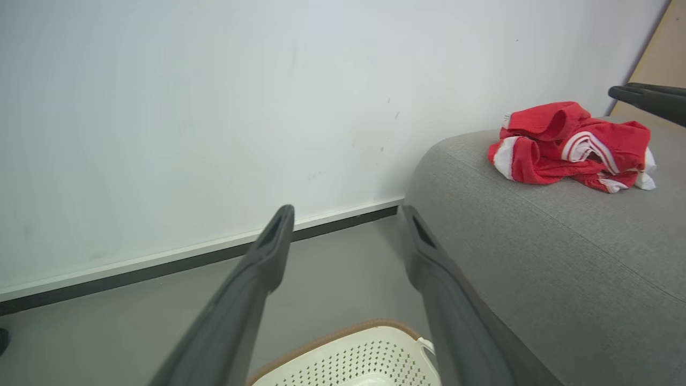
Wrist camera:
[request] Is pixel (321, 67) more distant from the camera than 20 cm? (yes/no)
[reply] yes
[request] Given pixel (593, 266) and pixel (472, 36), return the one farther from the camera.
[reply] pixel (472, 36)
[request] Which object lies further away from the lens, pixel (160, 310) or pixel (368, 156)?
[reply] pixel (368, 156)
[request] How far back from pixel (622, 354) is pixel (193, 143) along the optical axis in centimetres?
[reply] about 16.0 cm
